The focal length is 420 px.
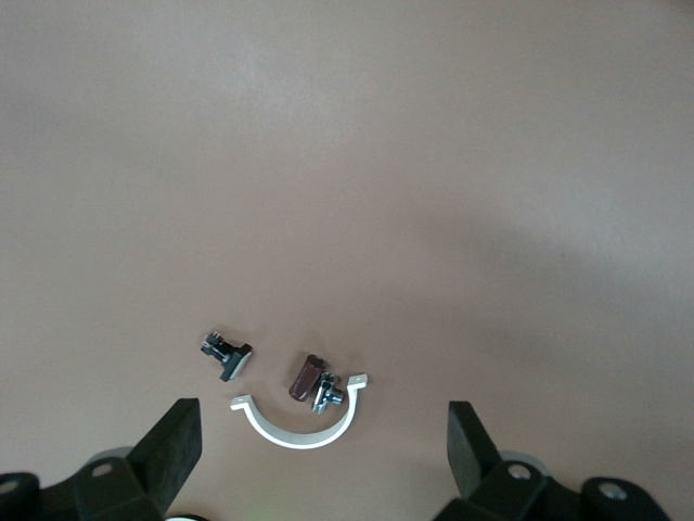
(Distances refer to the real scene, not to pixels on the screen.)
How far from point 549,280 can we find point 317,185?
12.64 inches

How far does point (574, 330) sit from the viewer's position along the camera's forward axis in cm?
55.4

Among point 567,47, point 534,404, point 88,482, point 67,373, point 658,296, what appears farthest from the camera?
point 67,373

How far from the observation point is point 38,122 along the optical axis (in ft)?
1.737

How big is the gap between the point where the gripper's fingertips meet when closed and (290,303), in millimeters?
414

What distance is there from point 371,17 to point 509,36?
0.156 m

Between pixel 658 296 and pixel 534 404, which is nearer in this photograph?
pixel 658 296

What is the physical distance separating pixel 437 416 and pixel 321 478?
0.679 ft

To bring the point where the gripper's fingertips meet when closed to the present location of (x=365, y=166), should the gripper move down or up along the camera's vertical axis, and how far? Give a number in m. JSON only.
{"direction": "up", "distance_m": 0.183}

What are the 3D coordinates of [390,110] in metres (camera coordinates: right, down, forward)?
(0.048, -0.184, 0.497)

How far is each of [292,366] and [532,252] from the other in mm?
358

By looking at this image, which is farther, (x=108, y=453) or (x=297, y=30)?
(x=108, y=453)

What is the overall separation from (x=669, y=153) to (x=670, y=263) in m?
0.135

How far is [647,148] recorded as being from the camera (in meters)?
0.488

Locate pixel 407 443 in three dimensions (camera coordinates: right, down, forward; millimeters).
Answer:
(84, 262, 617)

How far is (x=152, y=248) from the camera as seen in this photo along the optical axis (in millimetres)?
564

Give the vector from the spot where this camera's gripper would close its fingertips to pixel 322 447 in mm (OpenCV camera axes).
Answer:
(-31, 212, 465)

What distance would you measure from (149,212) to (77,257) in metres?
0.129

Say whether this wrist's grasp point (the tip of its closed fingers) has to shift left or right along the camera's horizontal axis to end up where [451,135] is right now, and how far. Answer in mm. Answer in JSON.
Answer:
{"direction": "right", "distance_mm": 131}

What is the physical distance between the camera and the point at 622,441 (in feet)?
1.944

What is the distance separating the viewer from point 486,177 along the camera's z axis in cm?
51.0

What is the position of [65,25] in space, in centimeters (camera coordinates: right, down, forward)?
(-33.9, -28.5, 49.7)

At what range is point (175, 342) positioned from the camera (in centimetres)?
59.9

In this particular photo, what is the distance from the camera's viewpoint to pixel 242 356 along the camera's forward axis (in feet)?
1.871

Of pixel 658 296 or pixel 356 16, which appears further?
pixel 658 296

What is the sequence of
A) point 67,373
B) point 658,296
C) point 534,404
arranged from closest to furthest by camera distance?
point 658,296 → point 534,404 → point 67,373

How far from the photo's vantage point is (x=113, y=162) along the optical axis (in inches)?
21.13
